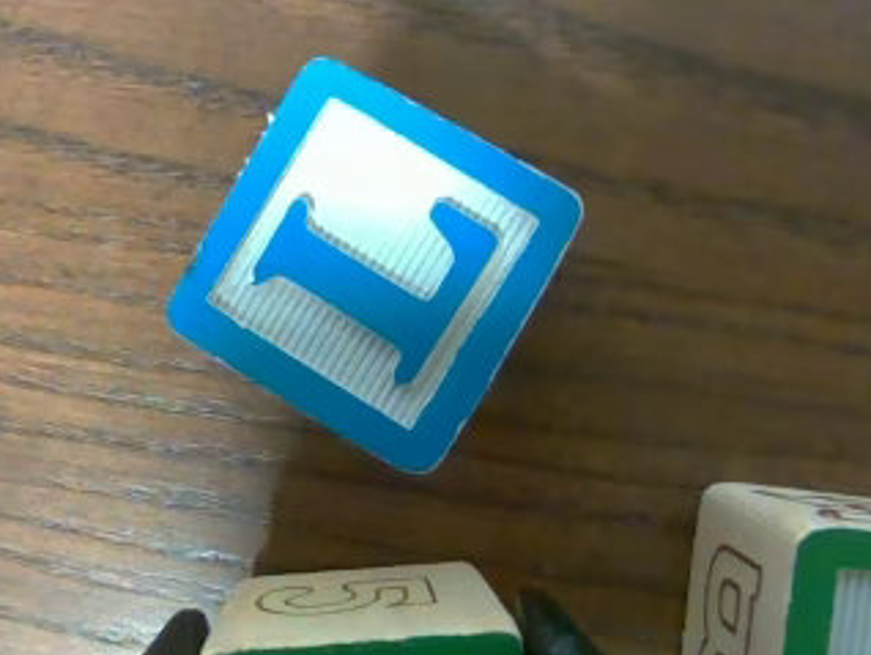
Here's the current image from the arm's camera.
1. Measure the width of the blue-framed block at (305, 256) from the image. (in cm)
Probably around 3.0 cm.
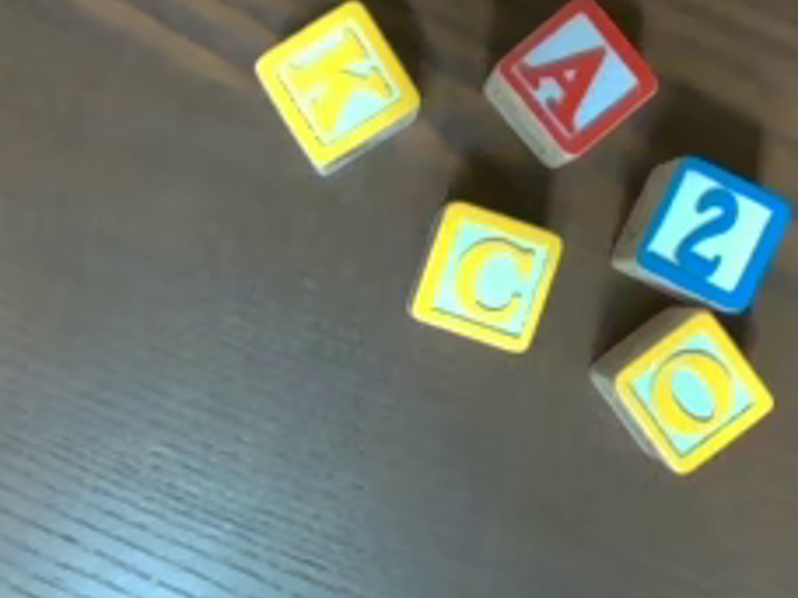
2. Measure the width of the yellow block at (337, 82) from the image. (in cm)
Probably around 3.0 cm.
